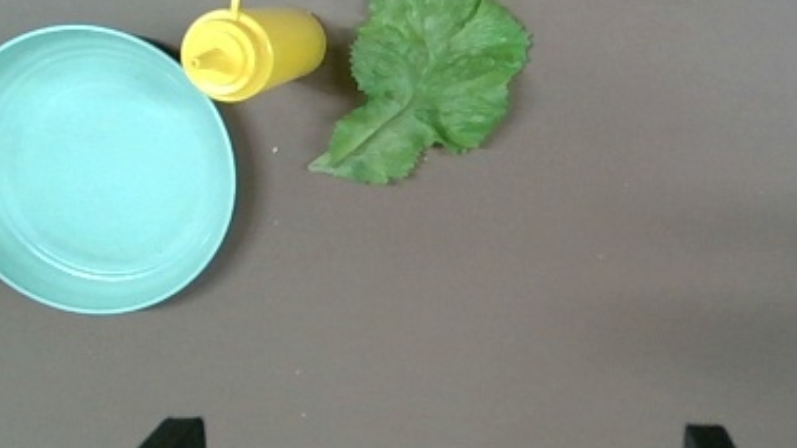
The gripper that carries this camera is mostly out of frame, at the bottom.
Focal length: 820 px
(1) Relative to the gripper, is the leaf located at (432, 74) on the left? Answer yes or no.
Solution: yes
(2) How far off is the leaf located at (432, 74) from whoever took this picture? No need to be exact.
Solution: Its depth is about 54 cm.
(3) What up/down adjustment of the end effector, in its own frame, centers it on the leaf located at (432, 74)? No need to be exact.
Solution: You need 6 cm up.
